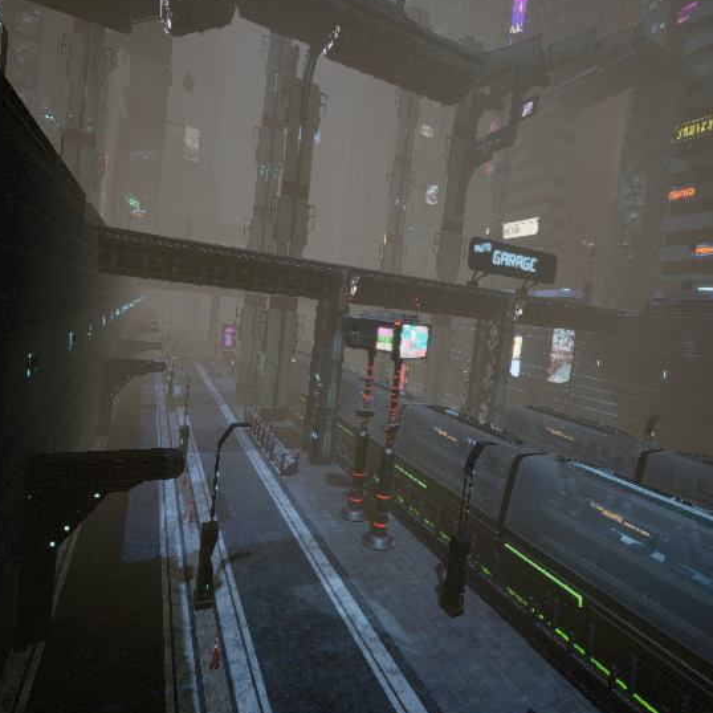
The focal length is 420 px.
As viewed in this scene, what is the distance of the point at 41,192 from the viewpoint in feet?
31.4

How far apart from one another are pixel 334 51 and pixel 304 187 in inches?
381

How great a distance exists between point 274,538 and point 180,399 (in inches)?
983

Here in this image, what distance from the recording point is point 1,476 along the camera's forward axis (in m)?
8.93

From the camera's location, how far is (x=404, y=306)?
27759mm

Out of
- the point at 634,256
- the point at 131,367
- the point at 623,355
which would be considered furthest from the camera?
the point at 634,256

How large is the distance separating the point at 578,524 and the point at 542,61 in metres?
36.7

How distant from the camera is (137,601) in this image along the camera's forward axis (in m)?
13.6

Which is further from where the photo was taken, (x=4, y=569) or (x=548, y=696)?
(x=548, y=696)

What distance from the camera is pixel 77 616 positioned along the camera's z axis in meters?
12.8

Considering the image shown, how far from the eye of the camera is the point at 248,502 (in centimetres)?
2071

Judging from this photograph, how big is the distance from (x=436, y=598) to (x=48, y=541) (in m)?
11.9

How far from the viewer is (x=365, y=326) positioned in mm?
19242

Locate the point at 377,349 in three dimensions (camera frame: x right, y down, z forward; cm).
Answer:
(83, -34, 1675)

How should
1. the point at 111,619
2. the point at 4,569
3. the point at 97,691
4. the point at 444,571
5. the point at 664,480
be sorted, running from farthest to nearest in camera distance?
the point at 664,480 > the point at 444,571 > the point at 111,619 > the point at 97,691 > the point at 4,569

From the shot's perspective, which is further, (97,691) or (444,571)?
(444,571)

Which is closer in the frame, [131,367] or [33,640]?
[33,640]

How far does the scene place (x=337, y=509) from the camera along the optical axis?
20961mm

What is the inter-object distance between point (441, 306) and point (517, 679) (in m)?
20.5

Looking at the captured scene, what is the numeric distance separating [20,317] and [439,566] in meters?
15.9

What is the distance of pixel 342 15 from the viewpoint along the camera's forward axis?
27.1 metres

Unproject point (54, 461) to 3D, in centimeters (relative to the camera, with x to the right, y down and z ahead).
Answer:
(-765, 264, 1112)

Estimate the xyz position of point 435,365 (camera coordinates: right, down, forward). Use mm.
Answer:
(7645, 710, 40855)
